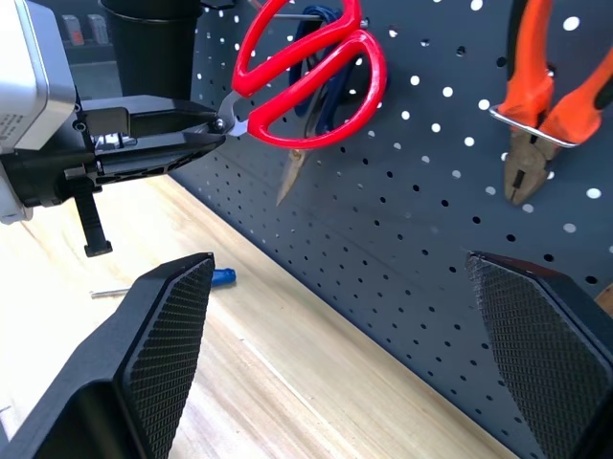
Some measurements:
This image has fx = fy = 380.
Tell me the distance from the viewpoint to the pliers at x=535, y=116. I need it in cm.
17.8
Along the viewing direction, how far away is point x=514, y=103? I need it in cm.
18.0
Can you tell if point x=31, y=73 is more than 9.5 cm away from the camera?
yes
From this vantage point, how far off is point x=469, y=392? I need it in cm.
32.7
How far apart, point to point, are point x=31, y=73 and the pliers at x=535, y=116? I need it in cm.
21.1
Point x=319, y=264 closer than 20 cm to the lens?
no
